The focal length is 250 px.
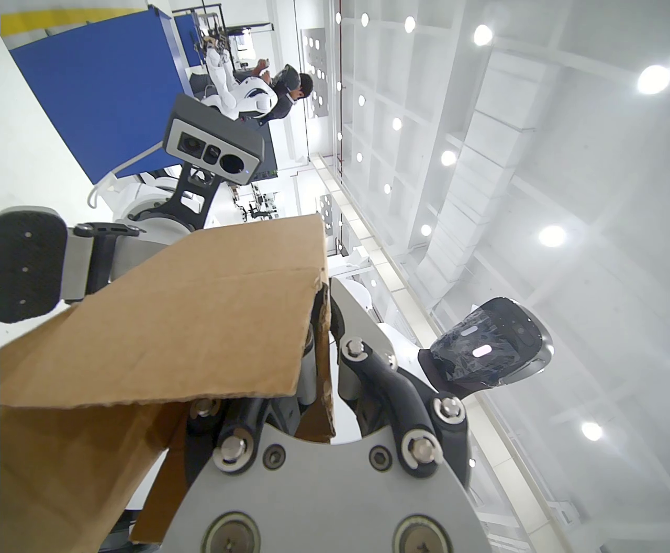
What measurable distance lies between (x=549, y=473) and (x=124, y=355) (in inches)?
223.98

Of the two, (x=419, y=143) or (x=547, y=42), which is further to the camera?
(x=419, y=143)

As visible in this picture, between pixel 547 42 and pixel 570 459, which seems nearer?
pixel 547 42

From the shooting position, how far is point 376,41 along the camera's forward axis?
4.56m

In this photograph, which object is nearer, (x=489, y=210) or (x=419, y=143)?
(x=489, y=210)

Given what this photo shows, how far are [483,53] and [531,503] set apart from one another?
21.755 feet

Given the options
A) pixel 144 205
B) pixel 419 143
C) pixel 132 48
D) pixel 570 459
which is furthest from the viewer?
pixel 419 143

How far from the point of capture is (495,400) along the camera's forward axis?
4.21 metres

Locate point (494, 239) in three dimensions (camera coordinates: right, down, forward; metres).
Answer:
(2.583, -0.667, 3.757)

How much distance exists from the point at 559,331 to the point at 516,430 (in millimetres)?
2006

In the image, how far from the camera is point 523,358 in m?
0.45

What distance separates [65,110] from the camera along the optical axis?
1024mm

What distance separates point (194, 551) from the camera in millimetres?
44

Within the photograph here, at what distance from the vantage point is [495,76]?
2883 millimetres

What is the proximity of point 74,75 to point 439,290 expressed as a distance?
5119mm

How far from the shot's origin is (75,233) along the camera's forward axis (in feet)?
0.42

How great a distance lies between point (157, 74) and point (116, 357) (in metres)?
1.50

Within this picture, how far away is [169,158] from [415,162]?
14.955ft

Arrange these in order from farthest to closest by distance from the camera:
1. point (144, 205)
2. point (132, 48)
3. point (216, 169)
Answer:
point (132, 48), point (144, 205), point (216, 169)

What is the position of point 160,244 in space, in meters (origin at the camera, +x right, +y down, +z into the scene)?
(-0.115, -0.027, 0.171)

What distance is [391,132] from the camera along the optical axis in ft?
16.68

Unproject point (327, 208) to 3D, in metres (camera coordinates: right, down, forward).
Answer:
(0.044, -2.133, 7.131)

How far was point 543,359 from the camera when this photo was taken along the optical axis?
1.509 ft
